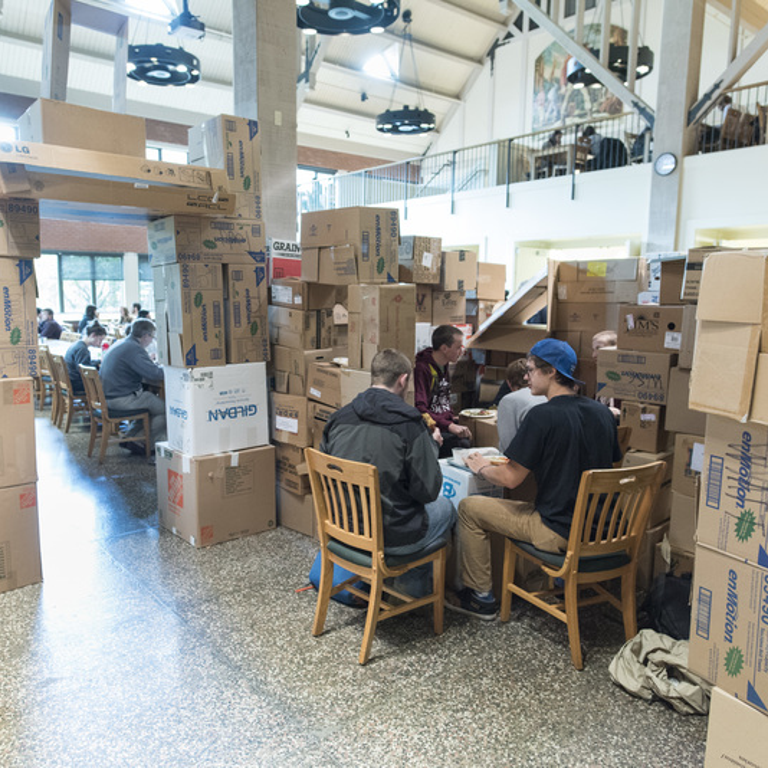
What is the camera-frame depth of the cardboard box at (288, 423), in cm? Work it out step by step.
Opposite edges: (291, 394), (291, 445)
Actual size parallel to the image plane ~ 30.0 cm
Size in the image = 445 - 394 = 51 px
Focal length ~ 640 px
Distance from the camera = focal length * actual size / size in the image = 640 * 30.0 / 51 = 376.5 cm
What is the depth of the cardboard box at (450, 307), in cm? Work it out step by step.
Opposite edges: (448, 290), (448, 324)
Actual size parallel to the image plane ~ 27.4 cm
Size in the image = 324 - 290 = 34 px
Distance from the camera = focal length * actual size / size in the image = 640 * 27.4 / 34 = 515.8 cm
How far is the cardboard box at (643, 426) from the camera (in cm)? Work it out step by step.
Opposite edges: (644, 403), (644, 451)
Actual size parallel to the image plane ~ 22.3 cm
Size in the image = 451 - 403 = 48 px
Distance from the camera = focal length * actual size / size in the image = 640 * 22.3 / 48 = 297.3 cm
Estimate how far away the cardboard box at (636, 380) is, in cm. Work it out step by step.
Opposite edges: (597, 356), (676, 365)
Actual size parallel to the image plane ~ 37.1 cm
Size in the image = sqrt((676 - 597)**2 + (365 - 356)**2) = 80 px
Distance from the camera = focal length * actual size / size in the image = 640 * 37.1 / 80 = 296.8 cm
